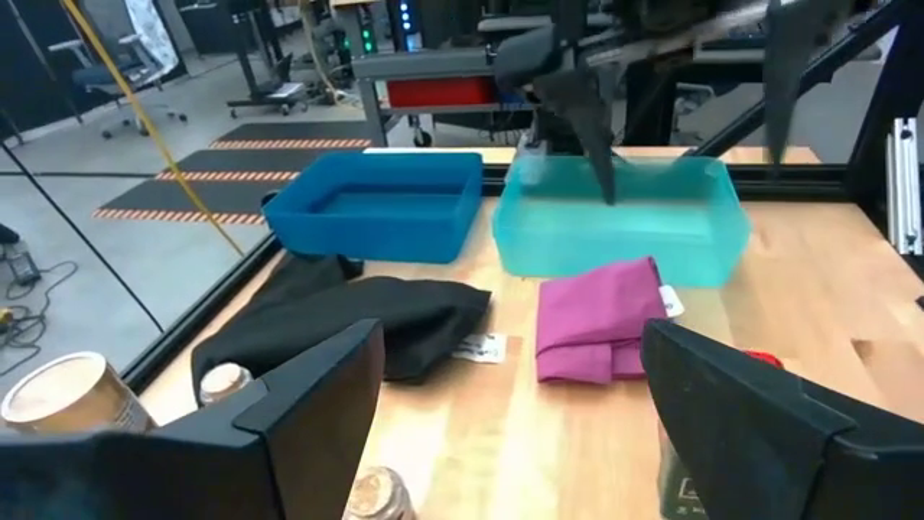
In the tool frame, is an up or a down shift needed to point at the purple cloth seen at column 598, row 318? Shift down.
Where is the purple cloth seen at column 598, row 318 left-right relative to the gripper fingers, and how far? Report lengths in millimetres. Looks like 104 mm right.
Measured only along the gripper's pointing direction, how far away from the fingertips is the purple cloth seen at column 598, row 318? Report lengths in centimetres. Looks like 27.0 cm.
